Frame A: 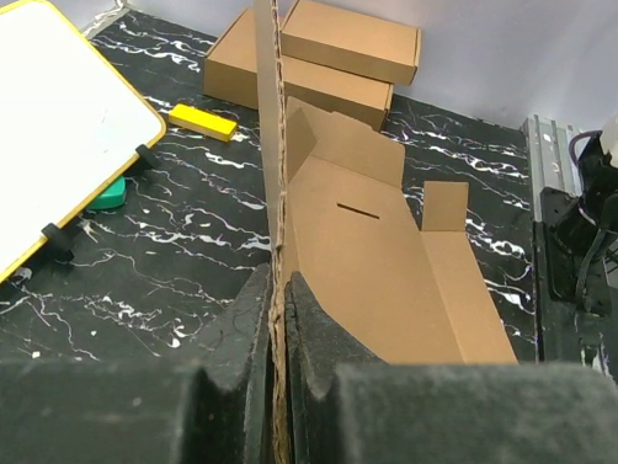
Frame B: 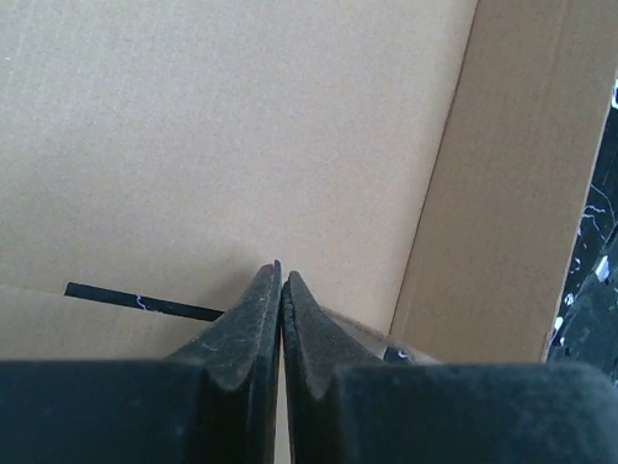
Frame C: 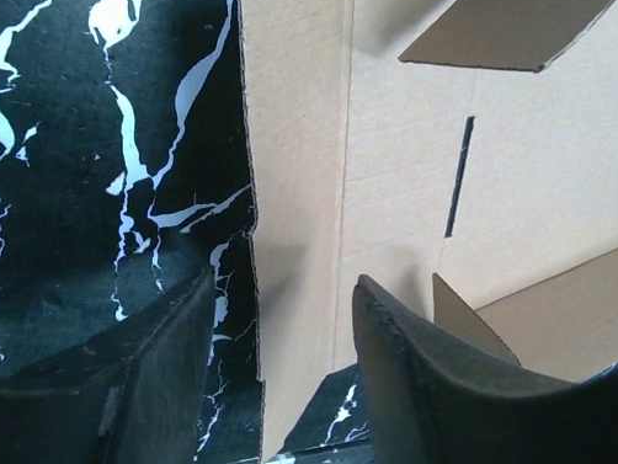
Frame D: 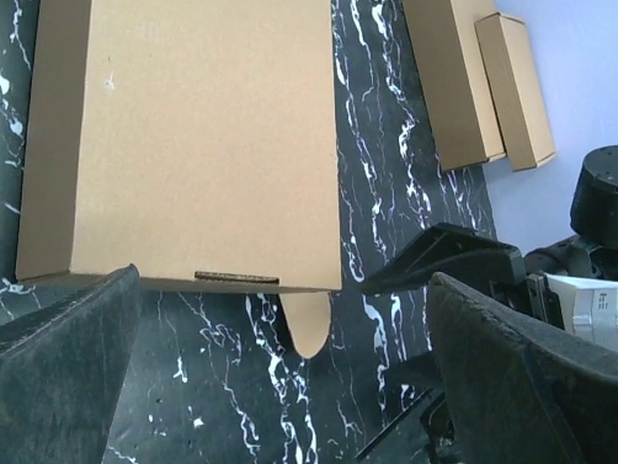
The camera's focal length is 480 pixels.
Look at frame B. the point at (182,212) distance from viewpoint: 0.15 metres
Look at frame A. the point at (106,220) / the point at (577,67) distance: 0.72 metres
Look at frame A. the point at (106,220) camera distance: 0.51 metres
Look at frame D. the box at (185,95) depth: 0.24 metres
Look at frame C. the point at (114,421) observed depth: 0.07 metres
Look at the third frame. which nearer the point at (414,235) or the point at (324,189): the point at (324,189)
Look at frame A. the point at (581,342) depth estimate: 0.53 metres
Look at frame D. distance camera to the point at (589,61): 0.68 metres
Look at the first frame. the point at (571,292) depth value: 0.57 metres
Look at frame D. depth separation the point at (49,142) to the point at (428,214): 0.36 metres
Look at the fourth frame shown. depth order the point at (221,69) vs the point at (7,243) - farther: the point at (221,69)
